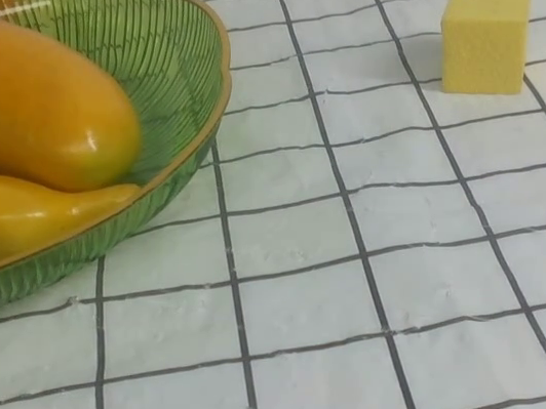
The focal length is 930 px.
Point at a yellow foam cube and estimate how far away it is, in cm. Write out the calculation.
Location: (485, 16)
Endpoints: (442, 38), (525, 38)
Size in pixels = 525 - 442 = 83 px
Physical size ~ 3.5 cm
Distance = focal length * physical size / size in pixels = 930 * 3.5 / 83 = 39.2 cm
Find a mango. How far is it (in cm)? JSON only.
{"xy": [15, 106], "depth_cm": 35.2}
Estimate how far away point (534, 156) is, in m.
0.380
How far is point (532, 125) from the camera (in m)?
0.398
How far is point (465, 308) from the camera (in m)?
0.317
